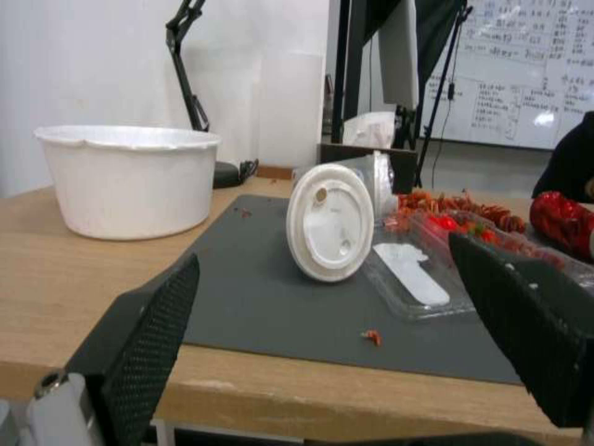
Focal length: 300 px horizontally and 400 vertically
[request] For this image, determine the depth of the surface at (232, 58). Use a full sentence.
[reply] The camera depth at the surface at (232, 58) is 76.8 centimeters.
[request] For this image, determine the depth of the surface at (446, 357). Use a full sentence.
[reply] The camera depth at the surface at (446, 357) is 22.4 centimeters.
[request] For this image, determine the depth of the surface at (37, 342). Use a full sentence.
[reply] The camera depth at the surface at (37, 342) is 21.2 centimeters.
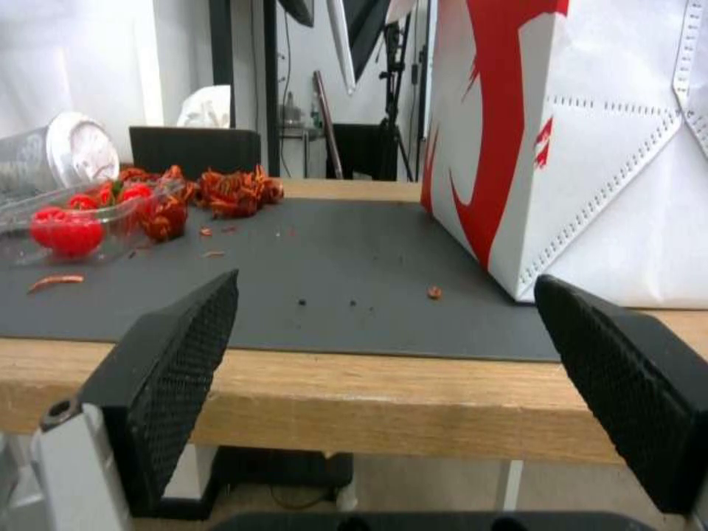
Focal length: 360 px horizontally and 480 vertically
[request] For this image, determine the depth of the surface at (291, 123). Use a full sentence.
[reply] The camera depth at the surface at (291, 123) is 186.0 centimeters.
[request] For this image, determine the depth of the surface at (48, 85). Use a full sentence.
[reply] The camera depth at the surface at (48, 85) is 78.4 centimeters.
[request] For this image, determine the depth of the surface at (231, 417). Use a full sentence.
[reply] The camera depth at the surface at (231, 417) is 15.5 centimeters.
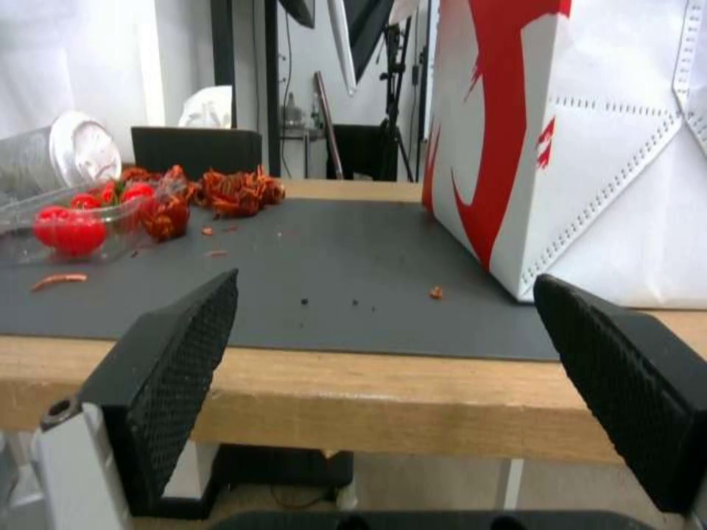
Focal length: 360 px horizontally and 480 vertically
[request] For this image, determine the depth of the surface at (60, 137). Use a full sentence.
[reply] The camera depth at the surface at (60, 137) is 44.4 centimeters.
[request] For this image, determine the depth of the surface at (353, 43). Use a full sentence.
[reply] The camera depth at the surface at (353, 43) is 124.4 centimeters.
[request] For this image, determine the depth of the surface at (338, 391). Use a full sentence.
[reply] The camera depth at the surface at (338, 391) is 15.4 centimeters.
